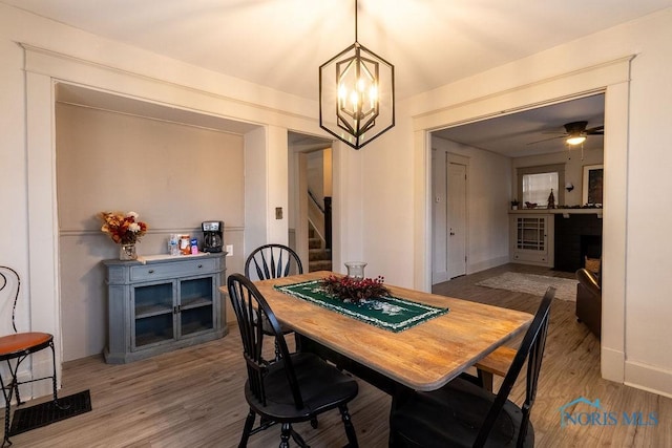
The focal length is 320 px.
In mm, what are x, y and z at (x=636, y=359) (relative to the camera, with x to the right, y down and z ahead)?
(2123, 956, 2250)

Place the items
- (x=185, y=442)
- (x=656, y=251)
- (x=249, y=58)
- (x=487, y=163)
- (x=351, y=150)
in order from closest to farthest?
(x=185, y=442)
(x=656, y=251)
(x=249, y=58)
(x=351, y=150)
(x=487, y=163)

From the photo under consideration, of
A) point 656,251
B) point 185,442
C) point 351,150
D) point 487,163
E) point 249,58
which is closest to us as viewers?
point 185,442

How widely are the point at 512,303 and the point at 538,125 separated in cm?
267

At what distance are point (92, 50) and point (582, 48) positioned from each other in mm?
3674

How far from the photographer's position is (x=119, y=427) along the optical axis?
6.17 feet

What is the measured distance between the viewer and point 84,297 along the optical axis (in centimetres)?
275

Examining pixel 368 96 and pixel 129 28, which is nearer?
pixel 368 96

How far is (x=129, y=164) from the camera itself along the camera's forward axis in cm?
294

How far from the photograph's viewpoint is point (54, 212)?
223 cm

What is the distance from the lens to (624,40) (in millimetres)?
2246

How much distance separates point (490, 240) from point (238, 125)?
19.1 feet

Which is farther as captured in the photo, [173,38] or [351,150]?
[351,150]

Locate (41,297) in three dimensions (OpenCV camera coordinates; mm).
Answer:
(-2017, 503, 2184)

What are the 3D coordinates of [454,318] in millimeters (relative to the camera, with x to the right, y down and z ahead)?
(550, 440, 1485)

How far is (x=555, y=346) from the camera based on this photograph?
2.94 m

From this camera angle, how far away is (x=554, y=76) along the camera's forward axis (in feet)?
8.41

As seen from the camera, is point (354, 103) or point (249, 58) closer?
point (354, 103)

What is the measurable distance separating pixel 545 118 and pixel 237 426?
500cm

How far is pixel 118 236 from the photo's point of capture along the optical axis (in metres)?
2.63

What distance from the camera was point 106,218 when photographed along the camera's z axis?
262 cm

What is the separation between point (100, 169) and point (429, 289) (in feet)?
11.5

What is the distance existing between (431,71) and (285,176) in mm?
1810
